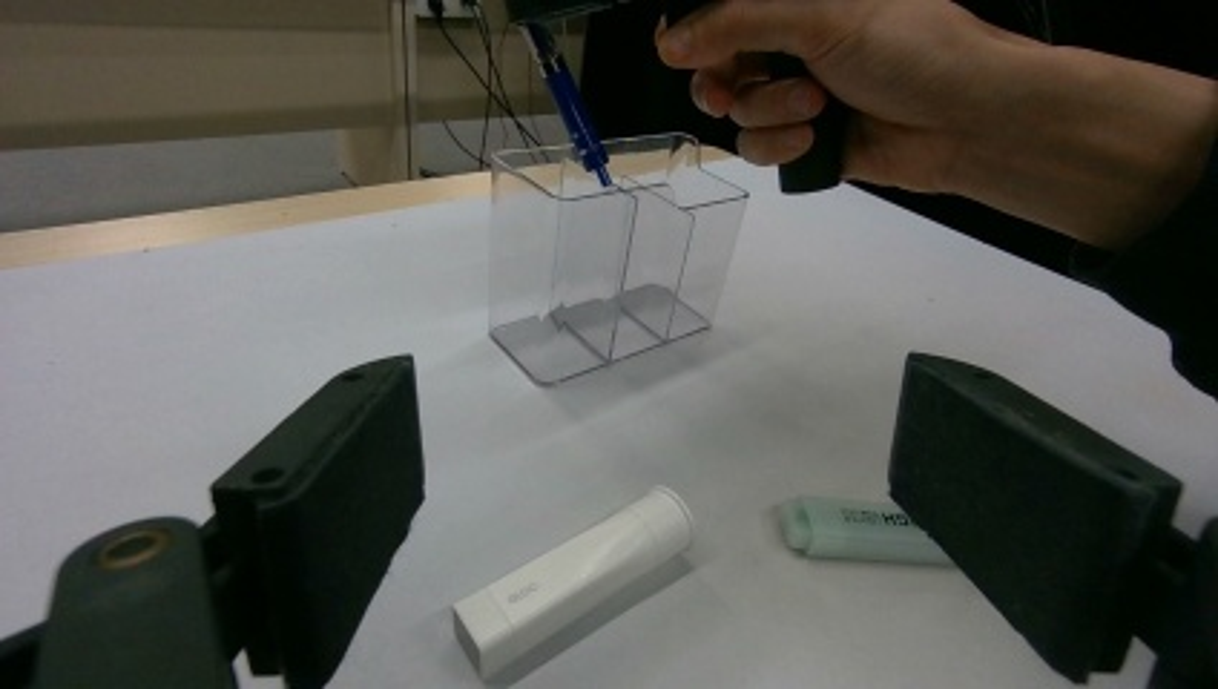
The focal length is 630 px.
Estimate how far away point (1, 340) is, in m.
0.287
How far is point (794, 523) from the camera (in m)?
0.250
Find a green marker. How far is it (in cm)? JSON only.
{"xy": [863, 526], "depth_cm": 24.8}
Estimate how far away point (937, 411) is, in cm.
8.7
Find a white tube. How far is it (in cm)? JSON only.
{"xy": [575, 575], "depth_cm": 20.6}
